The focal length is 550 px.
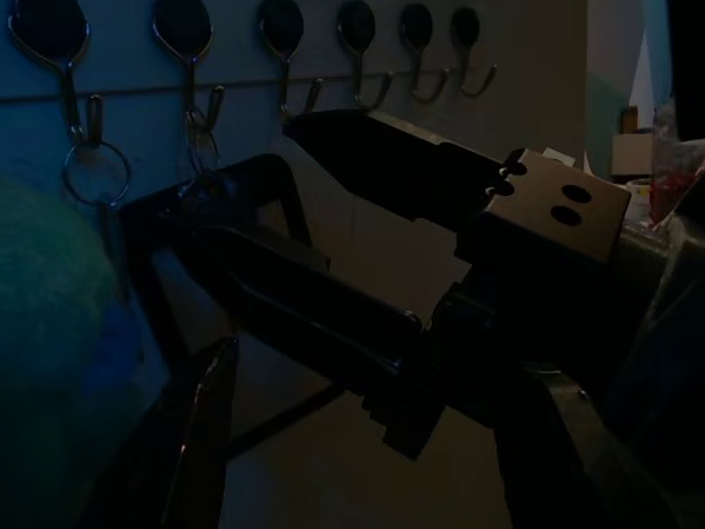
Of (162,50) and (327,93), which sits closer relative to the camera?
(162,50)

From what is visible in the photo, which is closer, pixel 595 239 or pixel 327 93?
pixel 595 239

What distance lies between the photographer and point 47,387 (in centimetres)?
10.2

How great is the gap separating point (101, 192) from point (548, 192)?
4.70 inches

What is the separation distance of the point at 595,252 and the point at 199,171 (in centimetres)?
12.4

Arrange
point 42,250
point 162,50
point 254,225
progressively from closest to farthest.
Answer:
1. point 42,250
2. point 254,225
3. point 162,50

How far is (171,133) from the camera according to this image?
0.173 m

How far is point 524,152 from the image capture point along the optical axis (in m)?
0.135

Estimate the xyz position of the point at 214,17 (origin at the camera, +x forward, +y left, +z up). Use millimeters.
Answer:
(181, 45, 80)

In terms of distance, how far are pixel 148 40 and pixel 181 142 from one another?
0.031 m

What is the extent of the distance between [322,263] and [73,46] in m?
0.092

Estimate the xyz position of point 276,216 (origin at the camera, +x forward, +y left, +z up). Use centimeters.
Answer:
(20.1, 2.7, 1.7)

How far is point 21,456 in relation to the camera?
0.099m

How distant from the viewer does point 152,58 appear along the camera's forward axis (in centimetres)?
16.6

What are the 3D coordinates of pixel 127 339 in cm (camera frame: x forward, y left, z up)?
(12.3, 5.1, -1.7)

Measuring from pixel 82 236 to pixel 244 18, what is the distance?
0.357 ft

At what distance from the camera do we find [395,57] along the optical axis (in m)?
0.245

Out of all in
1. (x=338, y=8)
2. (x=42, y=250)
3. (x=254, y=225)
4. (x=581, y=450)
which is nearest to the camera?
(x=581, y=450)

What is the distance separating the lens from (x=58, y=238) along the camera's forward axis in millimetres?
109

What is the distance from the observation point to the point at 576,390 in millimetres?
85

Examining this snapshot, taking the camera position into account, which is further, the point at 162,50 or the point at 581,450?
the point at 162,50

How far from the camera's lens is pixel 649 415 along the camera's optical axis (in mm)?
104
